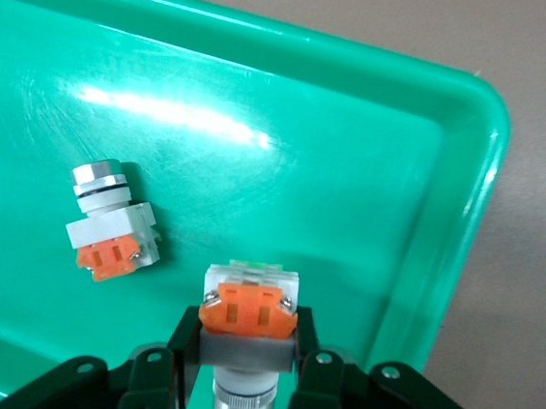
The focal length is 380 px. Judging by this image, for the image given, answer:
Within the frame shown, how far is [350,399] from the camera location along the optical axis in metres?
0.11

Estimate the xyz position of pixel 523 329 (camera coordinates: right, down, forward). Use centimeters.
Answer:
(13.9, 6.9, 20.7)

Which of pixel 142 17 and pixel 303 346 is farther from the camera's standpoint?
pixel 142 17

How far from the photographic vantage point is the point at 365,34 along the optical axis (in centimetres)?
20.0

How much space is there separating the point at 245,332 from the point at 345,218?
10.0 cm

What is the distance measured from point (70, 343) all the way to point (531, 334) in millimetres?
279

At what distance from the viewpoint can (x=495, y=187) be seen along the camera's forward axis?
20.1 centimetres

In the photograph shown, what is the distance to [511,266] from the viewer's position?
8.05 inches

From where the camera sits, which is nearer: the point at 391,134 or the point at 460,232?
the point at 460,232

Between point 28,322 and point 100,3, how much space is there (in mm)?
203

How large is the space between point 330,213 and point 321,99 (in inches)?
2.50

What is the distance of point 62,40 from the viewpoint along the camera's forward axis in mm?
220

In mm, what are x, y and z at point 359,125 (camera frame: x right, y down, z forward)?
(48, -44, 206)

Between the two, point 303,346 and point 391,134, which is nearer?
point 303,346

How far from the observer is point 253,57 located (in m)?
0.20

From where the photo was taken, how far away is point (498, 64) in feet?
0.64

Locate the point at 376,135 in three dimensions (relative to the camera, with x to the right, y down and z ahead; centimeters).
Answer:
(5.7, -3.8, 20.5)

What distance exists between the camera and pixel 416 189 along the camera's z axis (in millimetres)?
206

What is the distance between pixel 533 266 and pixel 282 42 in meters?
0.18

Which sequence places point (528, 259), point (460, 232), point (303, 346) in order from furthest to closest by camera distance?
point (528, 259)
point (460, 232)
point (303, 346)

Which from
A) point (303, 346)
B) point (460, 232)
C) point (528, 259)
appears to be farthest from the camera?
point (528, 259)

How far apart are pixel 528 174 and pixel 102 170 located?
229 millimetres

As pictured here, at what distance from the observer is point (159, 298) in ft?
0.76
